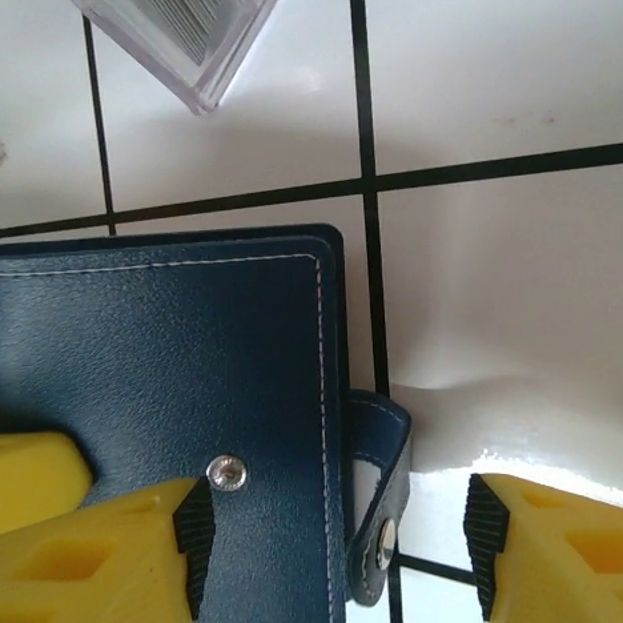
Operator: Because of the box located at x=188, y=44, which side of the frame is the risky lane, right or left?
a: right
b: left
Robot: b
Operator: Which half of the photo should I crop off to keep the wallet located at x=155, y=370, right or left?
a: left
b: right
Robot: b
